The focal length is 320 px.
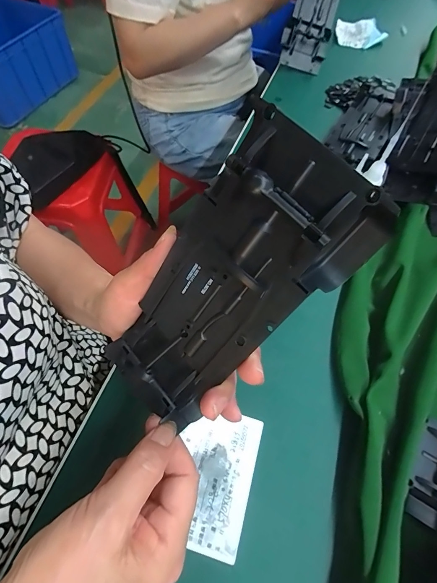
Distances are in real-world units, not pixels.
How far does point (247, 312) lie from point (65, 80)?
2207 mm

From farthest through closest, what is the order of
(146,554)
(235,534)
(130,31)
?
1. (130,31)
2. (235,534)
3. (146,554)

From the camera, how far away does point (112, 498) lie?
0.16m

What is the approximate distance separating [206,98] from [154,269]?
682mm

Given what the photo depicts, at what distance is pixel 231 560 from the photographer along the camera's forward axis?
0.23 metres

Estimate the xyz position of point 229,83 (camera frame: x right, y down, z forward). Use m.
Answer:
(0.025, -0.477, 0.733)

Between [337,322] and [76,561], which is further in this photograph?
[337,322]

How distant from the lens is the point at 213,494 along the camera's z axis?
0.818 ft

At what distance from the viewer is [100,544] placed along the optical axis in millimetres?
147

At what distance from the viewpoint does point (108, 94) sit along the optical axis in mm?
1739

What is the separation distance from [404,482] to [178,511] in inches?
6.84

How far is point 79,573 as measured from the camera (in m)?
0.14

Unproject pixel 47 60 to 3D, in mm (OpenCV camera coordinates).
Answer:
(-886, -1197, 1654)

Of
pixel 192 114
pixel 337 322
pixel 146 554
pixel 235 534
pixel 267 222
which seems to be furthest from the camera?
pixel 192 114

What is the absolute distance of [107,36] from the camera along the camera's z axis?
83.22 inches

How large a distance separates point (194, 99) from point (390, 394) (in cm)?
69.4

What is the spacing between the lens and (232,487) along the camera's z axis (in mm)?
252

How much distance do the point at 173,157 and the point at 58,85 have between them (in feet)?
4.97

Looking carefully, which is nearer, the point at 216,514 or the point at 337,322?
the point at 216,514

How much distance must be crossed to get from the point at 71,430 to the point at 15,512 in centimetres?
6.7

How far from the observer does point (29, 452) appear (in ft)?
0.81

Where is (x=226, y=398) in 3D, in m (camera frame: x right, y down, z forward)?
(0.004, 0.057, 0.171)
